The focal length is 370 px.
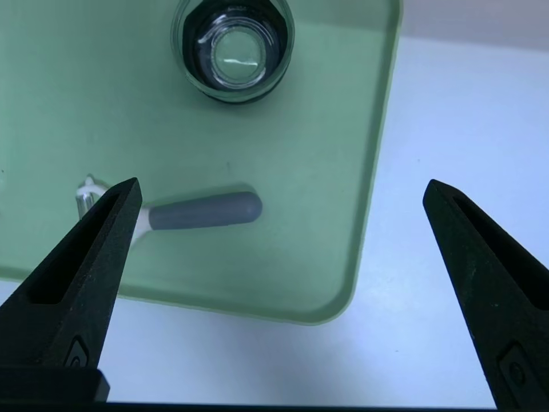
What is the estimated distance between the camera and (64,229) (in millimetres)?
291

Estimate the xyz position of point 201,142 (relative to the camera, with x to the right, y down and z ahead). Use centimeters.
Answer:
(-5.7, -4.9, 28.3)

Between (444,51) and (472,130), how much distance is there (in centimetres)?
6.2

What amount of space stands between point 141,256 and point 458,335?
261 millimetres

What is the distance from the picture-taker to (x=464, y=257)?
0.10m

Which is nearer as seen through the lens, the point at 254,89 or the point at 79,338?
the point at 79,338

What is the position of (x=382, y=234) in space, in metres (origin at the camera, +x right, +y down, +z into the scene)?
(0.083, 0.022, 0.294)

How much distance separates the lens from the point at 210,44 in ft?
0.88

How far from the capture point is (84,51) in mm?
275

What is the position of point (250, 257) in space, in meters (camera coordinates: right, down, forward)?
(-0.019, 0.041, 0.294)

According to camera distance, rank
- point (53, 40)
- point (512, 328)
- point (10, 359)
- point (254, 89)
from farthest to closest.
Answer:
point (53, 40) > point (254, 89) > point (512, 328) > point (10, 359)

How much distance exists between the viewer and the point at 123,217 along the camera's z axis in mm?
102

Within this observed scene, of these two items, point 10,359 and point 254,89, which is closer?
point 10,359

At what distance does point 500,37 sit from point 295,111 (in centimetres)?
15.5

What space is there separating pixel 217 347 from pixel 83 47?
261 mm

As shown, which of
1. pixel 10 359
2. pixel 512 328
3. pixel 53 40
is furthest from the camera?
pixel 53 40

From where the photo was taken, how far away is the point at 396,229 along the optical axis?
0.963 ft

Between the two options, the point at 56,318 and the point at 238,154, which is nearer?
the point at 56,318

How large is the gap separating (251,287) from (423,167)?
6.35 inches

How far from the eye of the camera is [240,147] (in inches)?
11.17

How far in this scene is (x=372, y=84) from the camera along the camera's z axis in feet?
0.91

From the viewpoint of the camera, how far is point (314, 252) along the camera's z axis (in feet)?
0.96

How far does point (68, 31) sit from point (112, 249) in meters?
0.26
